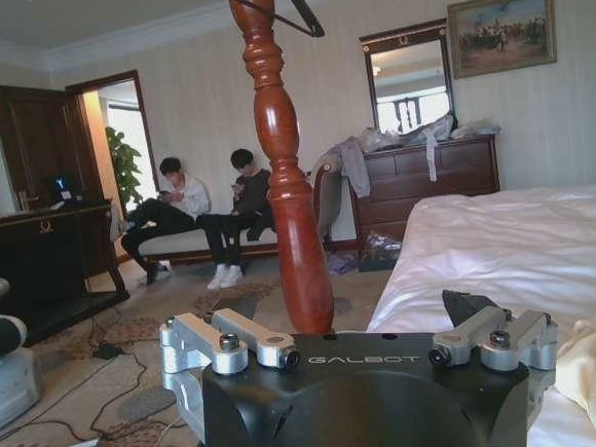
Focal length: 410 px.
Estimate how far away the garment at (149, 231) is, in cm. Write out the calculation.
Real size: about 56.5 cm
Edge pixels: (127, 252), (175, 209)
Size in the image = sqrt((175 - 127)^2 + (252 - 209)^2) = 64 px
Distance = focal length * real size / size in the image = 410 * 56.5 / 64 = 362.0 cm
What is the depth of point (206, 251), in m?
3.463
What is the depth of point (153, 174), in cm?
436.4
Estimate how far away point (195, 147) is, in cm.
420.6
